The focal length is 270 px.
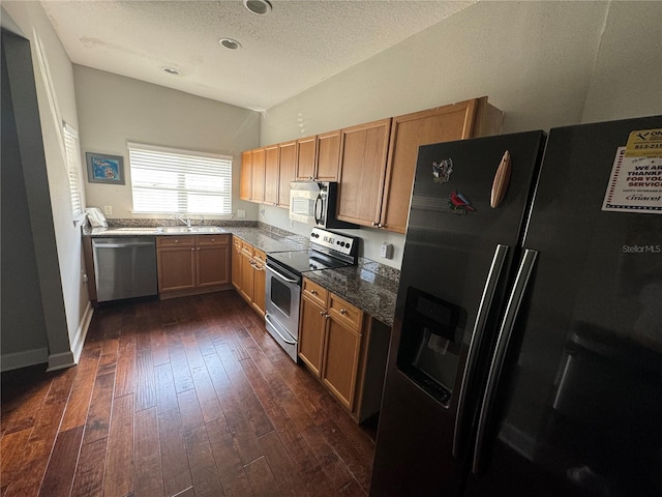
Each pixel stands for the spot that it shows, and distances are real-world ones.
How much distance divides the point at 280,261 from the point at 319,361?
0.95 meters

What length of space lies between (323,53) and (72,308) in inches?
125

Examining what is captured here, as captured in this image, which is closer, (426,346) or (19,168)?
(426,346)

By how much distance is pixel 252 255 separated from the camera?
323 cm

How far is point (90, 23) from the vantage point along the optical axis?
87.0 inches

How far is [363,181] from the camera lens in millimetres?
2096

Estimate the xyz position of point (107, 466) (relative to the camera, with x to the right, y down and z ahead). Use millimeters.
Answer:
(-1225, 1191, 1462)

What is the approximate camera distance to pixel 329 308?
1.95 metres

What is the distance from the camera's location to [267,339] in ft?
9.24

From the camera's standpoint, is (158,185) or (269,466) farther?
(158,185)

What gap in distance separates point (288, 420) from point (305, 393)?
28 cm

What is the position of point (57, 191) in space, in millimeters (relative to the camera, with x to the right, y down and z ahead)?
(-2176, -457, 2125)

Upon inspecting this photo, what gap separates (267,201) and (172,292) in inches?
70.6

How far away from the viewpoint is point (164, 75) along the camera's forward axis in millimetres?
3193

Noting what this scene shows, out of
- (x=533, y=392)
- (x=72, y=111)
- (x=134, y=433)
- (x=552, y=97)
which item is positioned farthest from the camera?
(x=72, y=111)

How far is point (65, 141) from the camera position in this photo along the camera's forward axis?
2.58 m

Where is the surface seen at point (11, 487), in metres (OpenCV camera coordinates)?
(-1.59, 1.19, 1.33)

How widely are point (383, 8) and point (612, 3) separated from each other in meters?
1.18

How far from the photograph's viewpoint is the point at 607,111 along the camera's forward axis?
4.09 ft

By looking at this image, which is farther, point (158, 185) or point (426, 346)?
point (158, 185)

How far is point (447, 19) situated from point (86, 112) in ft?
13.2

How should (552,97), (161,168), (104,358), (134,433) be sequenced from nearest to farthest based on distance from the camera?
(552,97), (134,433), (104,358), (161,168)

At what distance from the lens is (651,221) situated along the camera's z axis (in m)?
0.60
